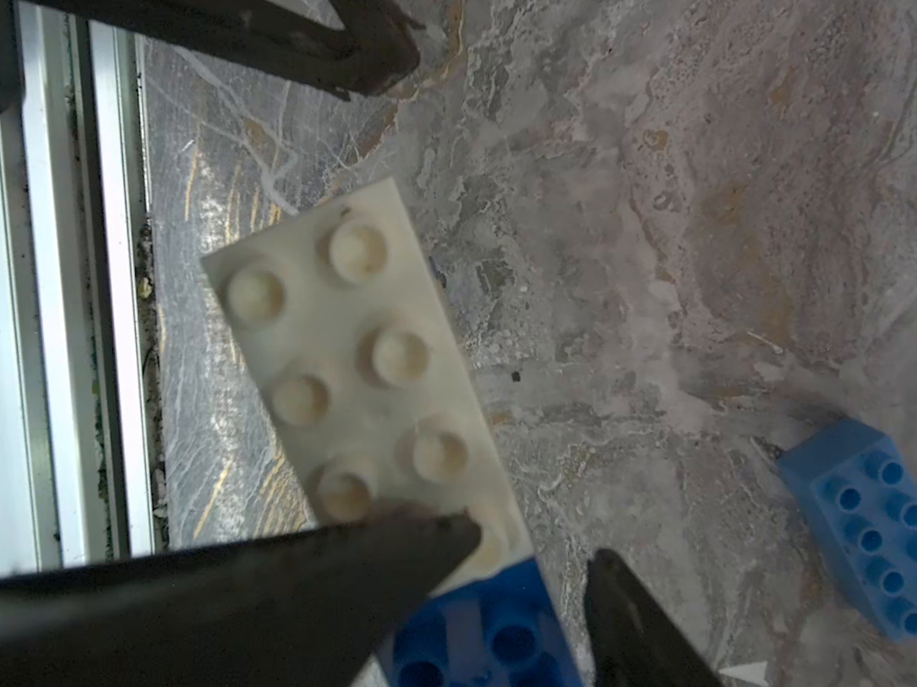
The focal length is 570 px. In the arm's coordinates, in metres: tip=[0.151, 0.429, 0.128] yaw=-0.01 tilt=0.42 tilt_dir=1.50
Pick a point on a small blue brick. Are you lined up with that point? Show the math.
Small blue brick: pixel (888, 558)
Where the gripper would land: (427, 395)
Gap right in the image: about 0.163 m
Gap up in the image: about -0.049 m
Image right, in the arm's axes = (cos(yaw), sin(yaw)) = (cos(-0.01), sin(-0.01)) = (1.000, -0.010)
Image up, in the arm's axes = (-sin(yaw), cos(yaw)) = (0.010, 1.000)
Move = gap right * image right + gap up * image up = 0.163 * (1.000, -0.010) + (-0.049) * (0.010, 1.000) = (0.163, -0.051) m
Goal = tip + move = (0.151, 0.429) + (0.163, -0.051) = (0.314, 0.378) m
Distance to move = sqrt(0.163^2 + (-0.051)^2) = 0.171 m
Lined up (within 0.02 m)? 0.171 >= 0.02, so no
